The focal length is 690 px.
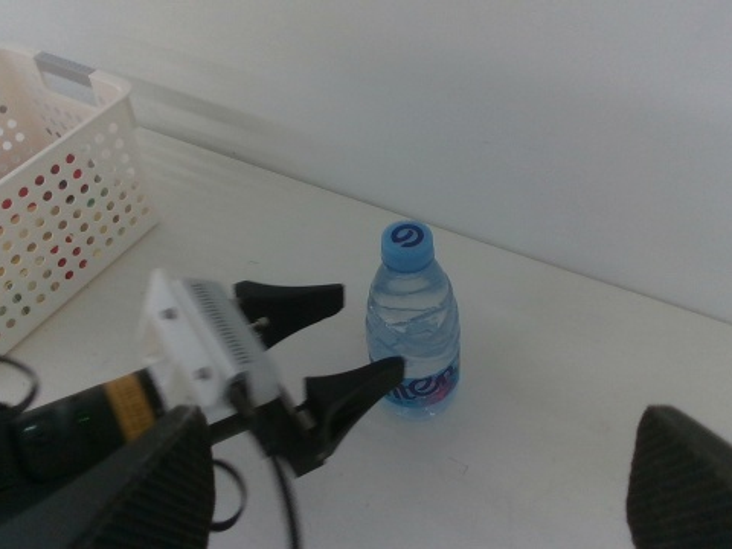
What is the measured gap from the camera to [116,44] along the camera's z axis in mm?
764

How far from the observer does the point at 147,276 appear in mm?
650

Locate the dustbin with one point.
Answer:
(3, 168)

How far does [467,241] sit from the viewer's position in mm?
653

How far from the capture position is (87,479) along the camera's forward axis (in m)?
0.091

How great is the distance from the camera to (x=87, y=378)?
0.567 metres

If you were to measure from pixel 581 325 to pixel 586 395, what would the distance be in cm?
7.0

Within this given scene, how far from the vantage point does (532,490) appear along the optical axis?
0.475m

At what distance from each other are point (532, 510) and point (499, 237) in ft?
0.854

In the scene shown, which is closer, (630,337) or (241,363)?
(241,363)

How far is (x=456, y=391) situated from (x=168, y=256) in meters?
0.311

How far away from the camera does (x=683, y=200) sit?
506 millimetres

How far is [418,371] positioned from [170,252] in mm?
324

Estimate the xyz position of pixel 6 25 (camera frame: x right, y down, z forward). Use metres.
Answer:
(-0.440, -0.306, 0.861)

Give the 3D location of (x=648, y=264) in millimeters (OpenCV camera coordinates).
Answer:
(233, -8, 565)

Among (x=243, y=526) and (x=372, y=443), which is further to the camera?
(x=372, y=443)

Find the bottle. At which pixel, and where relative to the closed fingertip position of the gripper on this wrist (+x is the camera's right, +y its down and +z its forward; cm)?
[412, 324], offset (1.9, -0.1, 30.9)

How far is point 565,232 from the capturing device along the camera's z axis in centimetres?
59.2

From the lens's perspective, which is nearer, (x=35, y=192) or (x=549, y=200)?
(x=35, y=192)
